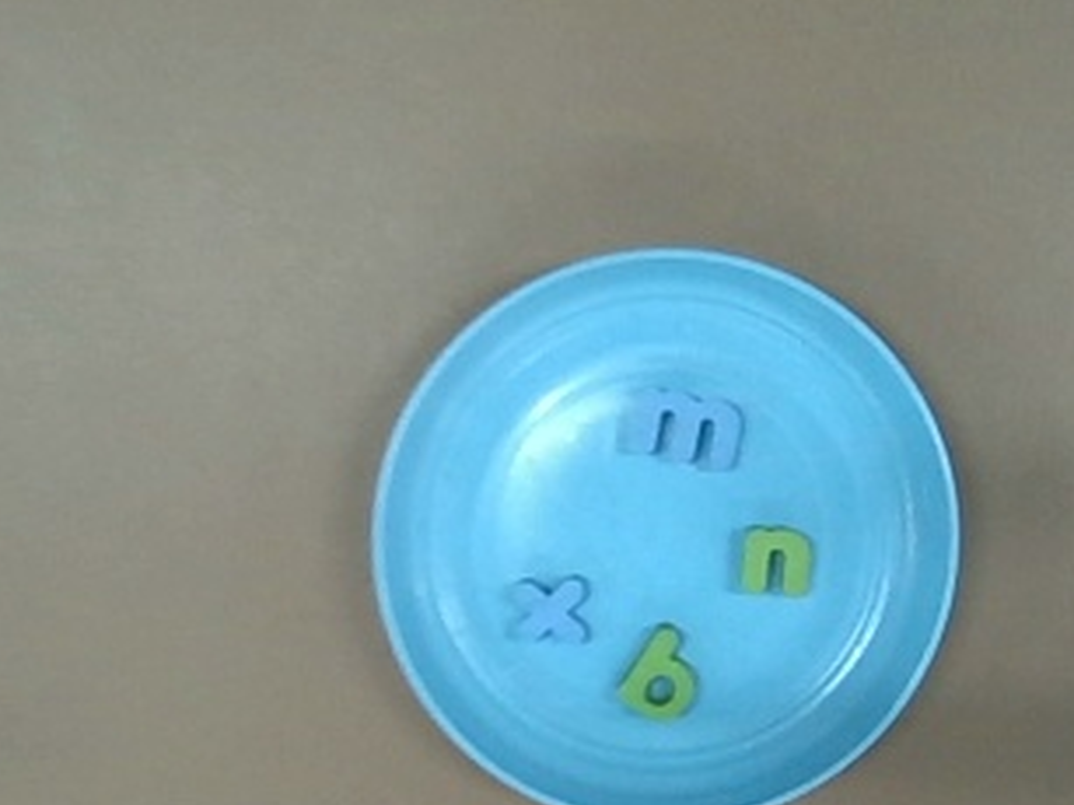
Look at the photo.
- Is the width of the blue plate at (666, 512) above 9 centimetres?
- yes
